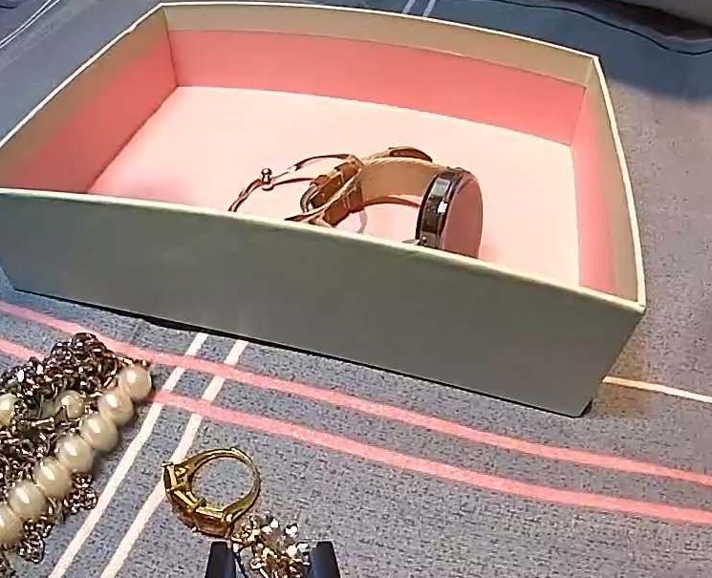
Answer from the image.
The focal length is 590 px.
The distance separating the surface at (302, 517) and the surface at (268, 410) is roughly 1.3 inches.
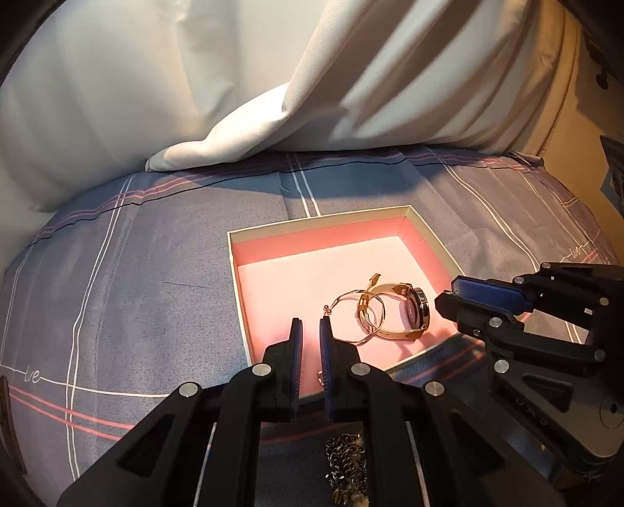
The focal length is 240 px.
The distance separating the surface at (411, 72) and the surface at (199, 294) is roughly 14.9 inches.
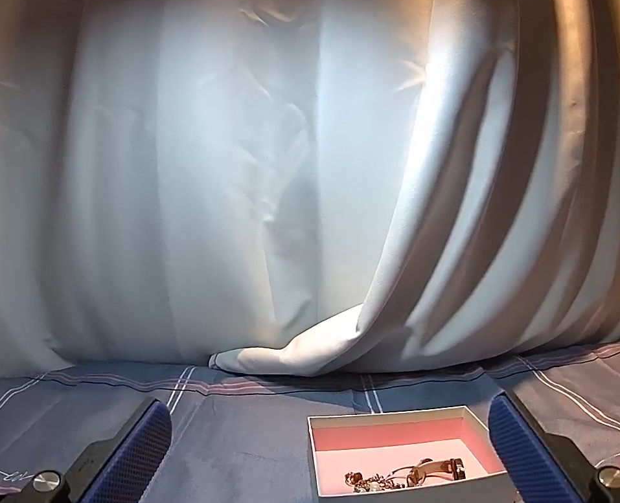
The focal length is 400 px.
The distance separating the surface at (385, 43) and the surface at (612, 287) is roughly 24.8 inches.
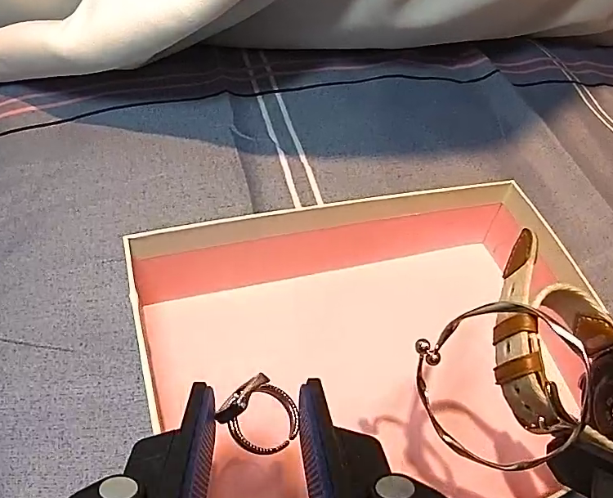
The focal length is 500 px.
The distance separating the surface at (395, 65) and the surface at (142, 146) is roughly 8.2 inches.
